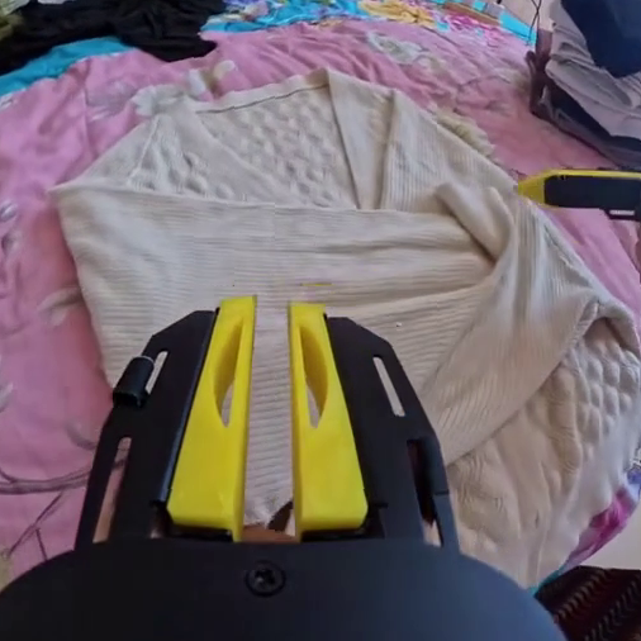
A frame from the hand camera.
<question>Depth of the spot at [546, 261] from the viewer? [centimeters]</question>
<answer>38.5 cm</answer>
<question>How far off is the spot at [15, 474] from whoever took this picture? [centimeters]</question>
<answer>20.6 cm</answer>
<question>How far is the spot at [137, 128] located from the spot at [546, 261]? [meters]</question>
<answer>0.546 m</answer>
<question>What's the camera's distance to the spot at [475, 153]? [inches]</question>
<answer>18.1 in</answer>
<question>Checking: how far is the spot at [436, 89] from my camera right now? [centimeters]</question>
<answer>56.8 cm</answer>
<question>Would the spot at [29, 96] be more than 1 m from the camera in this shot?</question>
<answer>No</answer>
